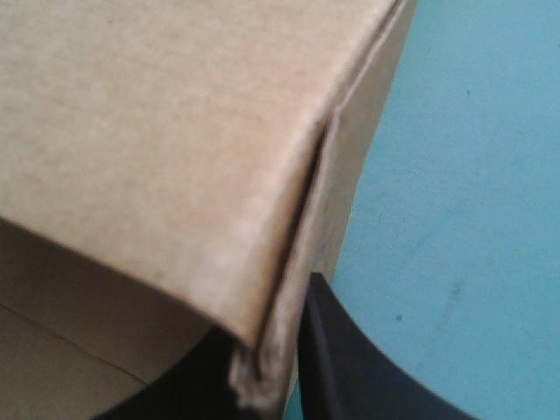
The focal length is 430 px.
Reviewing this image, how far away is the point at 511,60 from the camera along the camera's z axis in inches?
12.64

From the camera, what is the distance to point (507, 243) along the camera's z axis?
0.841 feet

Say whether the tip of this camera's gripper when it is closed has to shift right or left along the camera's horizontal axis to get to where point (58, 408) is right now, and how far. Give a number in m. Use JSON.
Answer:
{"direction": "left", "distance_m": 0.115}

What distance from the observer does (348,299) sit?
0.797 ft

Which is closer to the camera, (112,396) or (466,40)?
(112,396)

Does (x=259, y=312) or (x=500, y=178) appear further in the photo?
(x=500, y=178)

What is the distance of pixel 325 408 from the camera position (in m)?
0.065

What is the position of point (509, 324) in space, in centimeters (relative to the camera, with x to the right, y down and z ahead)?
(12.4, 7.3, 23.5)

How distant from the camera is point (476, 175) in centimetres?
27.8

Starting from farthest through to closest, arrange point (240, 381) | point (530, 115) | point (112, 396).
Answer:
1. point (530, 115)
2. point (112, 396)
3. point (240, 381)

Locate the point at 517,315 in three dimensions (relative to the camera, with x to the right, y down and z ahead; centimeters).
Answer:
(13.0, 6.8, 23.7)

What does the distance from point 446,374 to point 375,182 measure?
115 millimetres

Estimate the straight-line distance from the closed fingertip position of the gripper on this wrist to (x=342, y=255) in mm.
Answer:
137

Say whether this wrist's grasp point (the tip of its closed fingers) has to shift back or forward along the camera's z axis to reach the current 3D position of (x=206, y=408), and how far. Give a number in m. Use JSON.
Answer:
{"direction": "back", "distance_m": 0.062}

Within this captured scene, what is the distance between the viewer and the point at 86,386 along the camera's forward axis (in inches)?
8.93

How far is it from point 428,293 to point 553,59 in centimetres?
20.9

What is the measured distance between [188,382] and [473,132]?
27.6cm

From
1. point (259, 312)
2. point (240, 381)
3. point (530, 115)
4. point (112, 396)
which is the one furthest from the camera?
point (530, 115)

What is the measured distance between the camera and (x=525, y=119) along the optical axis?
29.7 centimetres

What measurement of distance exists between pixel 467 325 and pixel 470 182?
0.090 m

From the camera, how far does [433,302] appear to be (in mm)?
241

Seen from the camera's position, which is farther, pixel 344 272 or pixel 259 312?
pixel 344 272

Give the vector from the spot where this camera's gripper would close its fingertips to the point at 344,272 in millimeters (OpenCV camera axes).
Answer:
(36, 16, 128)

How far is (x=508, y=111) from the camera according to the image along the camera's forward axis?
11.83 inches

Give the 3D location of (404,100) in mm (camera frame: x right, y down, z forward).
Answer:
(89, -63, 306)

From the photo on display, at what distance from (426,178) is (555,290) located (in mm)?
94

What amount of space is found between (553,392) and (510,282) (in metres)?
0.058
